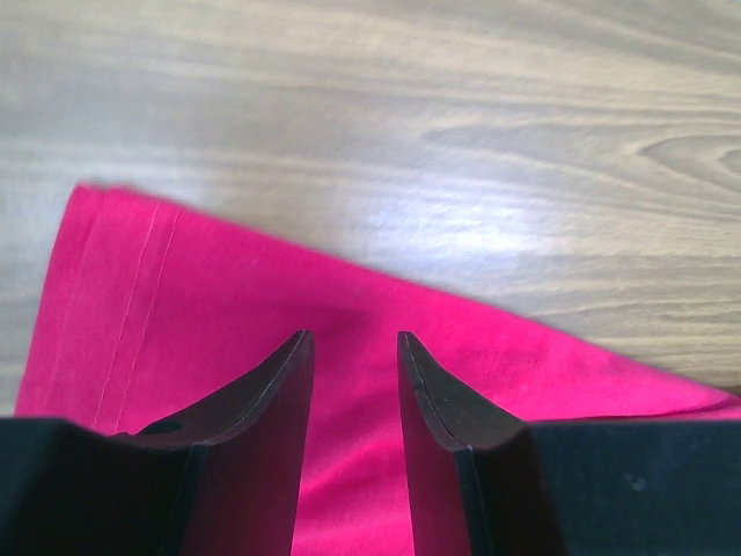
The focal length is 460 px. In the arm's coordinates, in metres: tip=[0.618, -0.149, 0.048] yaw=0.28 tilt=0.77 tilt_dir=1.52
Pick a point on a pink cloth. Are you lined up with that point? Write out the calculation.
Pink cloth: pixel (168, 300)
Going straight down, the gripper lands at: (340, 326)
Gap right in the image ~ -0.058 m
Gap up in the image ~ 0.013 m
Image right, in the arm's axes = (cos(yaw), sin(yaw)) = (cos(0.28), sin(0.28)) = (0.961, 0.276)
Image up, in the arm's axes = (-sin(yaw), cos(yaw)) = (-0.276, 0.961)
Move = gap right * image right + gap up * image up = -0.058 * (0.961, 0.276) + 0.013 * (-0.276, 0.961) = (-0.059, -0.004) m
Goal = tip + move = (0.618, -0.149) + (-0.059, -0.004) = (0.559, -0.153) m
Length of the move = sqrt((-0.059)**2 + (-0.004)**2) = 0.059 m
Lined up (within 0.02 m)? 0.059 >= 0.02, so no
